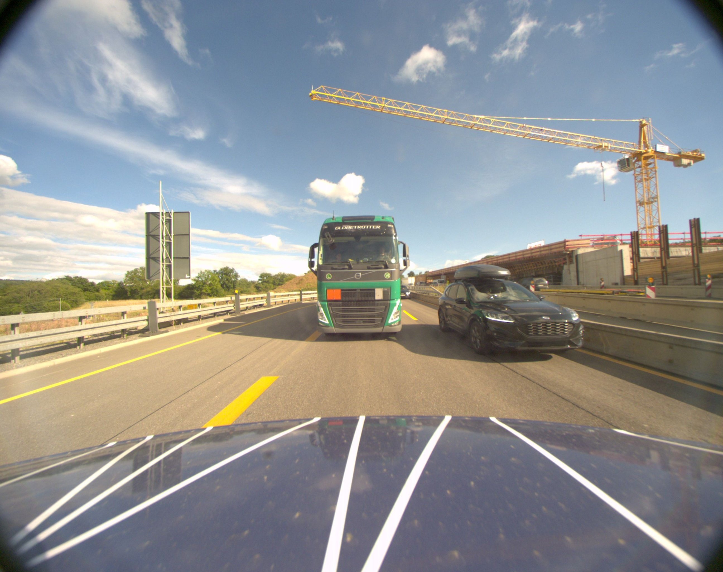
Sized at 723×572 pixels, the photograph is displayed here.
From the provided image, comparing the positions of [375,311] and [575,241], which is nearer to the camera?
[375,311]

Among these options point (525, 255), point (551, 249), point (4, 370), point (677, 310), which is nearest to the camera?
point (4, 370)

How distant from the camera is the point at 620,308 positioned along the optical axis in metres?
9.47

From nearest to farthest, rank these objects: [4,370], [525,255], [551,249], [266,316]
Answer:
[4,370] < [266,316] < [551,249] < [525,255]

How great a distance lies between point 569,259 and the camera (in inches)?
1216

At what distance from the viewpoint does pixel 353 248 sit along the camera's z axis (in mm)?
8401

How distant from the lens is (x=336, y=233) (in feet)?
23.4

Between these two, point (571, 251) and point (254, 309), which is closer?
point (254, 309)

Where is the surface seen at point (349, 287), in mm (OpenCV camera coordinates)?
(-364, -31, 6822)

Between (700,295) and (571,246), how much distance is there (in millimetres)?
15714

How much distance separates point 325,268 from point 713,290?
77.1 ft

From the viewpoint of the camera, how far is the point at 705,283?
1544 cm

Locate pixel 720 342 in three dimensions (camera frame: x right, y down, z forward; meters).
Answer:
(8.84, 1.32, 6.28)

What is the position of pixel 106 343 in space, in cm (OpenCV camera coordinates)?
(-820, 175, 812)

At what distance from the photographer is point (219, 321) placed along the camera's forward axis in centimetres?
1316

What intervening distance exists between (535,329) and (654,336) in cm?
503

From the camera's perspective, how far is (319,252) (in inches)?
282

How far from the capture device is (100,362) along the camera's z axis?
6.43m

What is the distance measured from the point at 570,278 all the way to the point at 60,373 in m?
40.8

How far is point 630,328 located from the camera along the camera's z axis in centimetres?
823

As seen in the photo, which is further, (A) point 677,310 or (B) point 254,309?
(B) point 254,309

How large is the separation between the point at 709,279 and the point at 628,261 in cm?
1123

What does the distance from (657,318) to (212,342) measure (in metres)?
14.3
